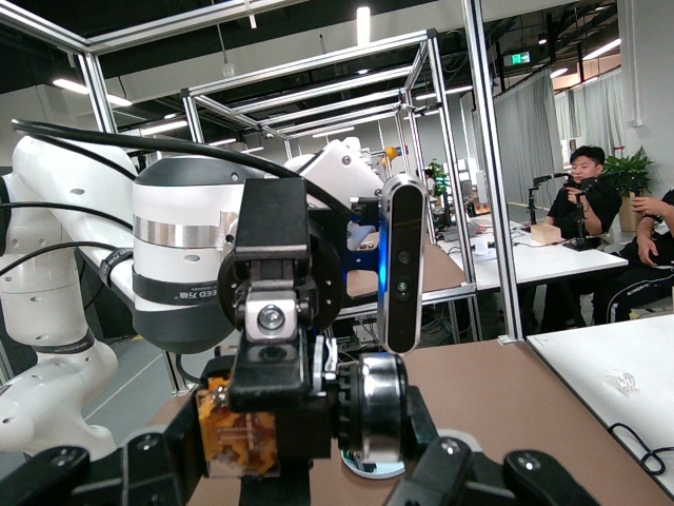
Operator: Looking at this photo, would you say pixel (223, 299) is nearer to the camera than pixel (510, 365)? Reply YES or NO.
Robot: YES
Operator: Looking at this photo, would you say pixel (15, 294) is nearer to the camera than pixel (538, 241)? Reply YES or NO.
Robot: YES
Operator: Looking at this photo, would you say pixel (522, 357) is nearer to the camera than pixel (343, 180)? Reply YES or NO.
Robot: NO
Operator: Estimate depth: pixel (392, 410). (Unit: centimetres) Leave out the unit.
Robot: 12.7
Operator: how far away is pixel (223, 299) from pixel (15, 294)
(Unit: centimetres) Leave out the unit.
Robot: 60.5
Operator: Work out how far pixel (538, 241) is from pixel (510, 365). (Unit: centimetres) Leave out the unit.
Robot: 169.6
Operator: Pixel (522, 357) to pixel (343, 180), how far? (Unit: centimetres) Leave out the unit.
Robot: 113.1
